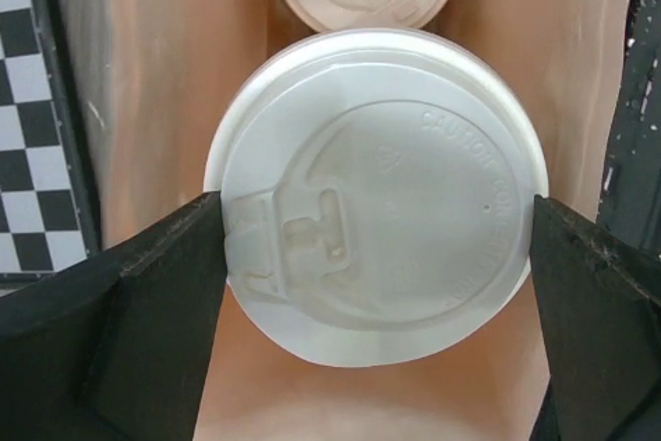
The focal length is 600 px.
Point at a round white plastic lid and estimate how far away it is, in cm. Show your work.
Location: (377, 173)
Edges: (338, 32), (421, 356)
Span in the image = √((421 − 338)² + (356 − 32)²) = 334 px
Physical span ≈ 8.5 cm
Depth = focal length × physical span / span in the image = 600 × 8.5 / 334 = 15.3 cm
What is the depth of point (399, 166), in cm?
14.4
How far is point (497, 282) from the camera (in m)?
0.152
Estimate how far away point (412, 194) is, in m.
0.146
